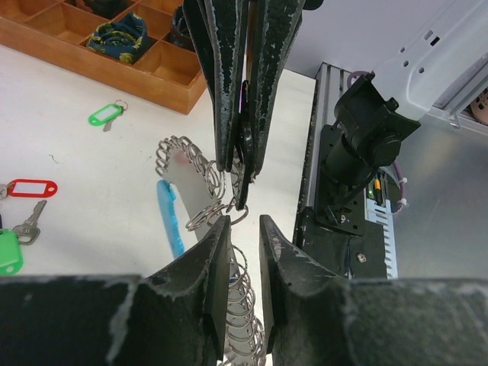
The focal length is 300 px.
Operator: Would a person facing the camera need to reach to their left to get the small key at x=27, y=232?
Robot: no
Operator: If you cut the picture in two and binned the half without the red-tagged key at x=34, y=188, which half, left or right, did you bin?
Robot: right
